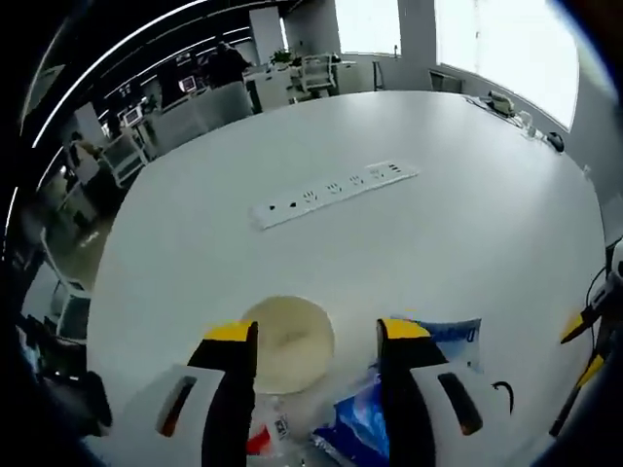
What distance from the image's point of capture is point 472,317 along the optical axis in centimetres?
17.1

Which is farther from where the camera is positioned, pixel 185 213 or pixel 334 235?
pixel 185 213

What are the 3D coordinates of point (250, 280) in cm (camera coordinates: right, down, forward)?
(-8.2, 5.9, 23.6)

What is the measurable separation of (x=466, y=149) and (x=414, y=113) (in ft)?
0.835

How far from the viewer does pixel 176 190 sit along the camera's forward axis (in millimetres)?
402

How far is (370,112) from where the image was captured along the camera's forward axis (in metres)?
0.562

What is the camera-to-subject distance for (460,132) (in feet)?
1.524

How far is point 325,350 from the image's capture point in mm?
111

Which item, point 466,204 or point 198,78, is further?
point 198,78

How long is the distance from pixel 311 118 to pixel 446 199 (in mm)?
458

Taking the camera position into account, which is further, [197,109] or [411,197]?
[197,109]

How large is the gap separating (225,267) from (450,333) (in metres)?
0.274

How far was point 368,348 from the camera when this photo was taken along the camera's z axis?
173 mm

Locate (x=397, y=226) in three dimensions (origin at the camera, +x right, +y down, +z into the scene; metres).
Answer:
(0.108, -0.008, 0.266)

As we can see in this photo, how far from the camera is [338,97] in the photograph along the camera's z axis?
28.00 inches

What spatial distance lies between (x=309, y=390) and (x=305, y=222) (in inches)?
8.36

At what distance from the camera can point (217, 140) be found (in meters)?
0.557

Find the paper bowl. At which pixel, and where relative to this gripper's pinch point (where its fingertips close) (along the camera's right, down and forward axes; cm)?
[290,341], offset (-1.5, 2.0, -0.5)
